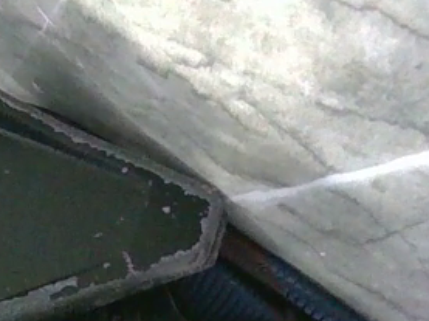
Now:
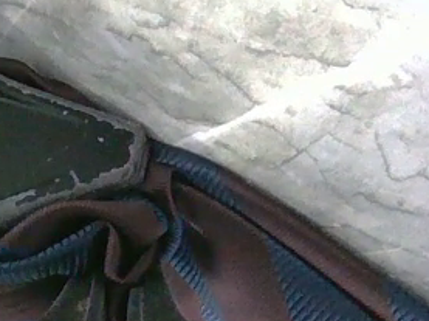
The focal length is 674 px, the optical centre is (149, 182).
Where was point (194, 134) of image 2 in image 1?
[251, 192]
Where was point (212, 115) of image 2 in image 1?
[274, 175]
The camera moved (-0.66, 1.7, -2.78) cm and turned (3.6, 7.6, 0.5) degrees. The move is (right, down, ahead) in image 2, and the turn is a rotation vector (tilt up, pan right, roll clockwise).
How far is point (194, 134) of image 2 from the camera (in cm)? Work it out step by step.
Same point in image 1: (251, 192)
Lens distortion: small
Without the rotation = (251, 192) rotated by (-3.6, -7.6, -0.5) degrees = (161, 234)
Shift in y = 234 - 134 = 100 px
Pixels from centre = 234 - 182 = 52 px
Depth = (focal length · move down - pixels from centre · move ahead) / shift = (674 · 1.7 - 52 · (-2.78)) / 100 = (1145.8 - (-144.56)) / 100 = 1290.36 / 100 = 12.9 cm
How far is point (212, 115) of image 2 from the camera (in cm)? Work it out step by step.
Same point in image 1: (274, 175)
Lens distortion: small
Without the rotation = (274, 175) rotated by (-3.6, -7.6, -0.5) degrees = (183, 217)
Shift in y = 217 - 115 = 102 px
Pixels from centre = 217 - 182 = 35 px
Depth = (focal length · move down - pixels from centre · move ahead) / shift = (674 · 1.7 - 35 · (-2.78)) / 102 = (1145.8 - (-97.3)) / 102 = 1243.1 / 102 = 12.2 cm
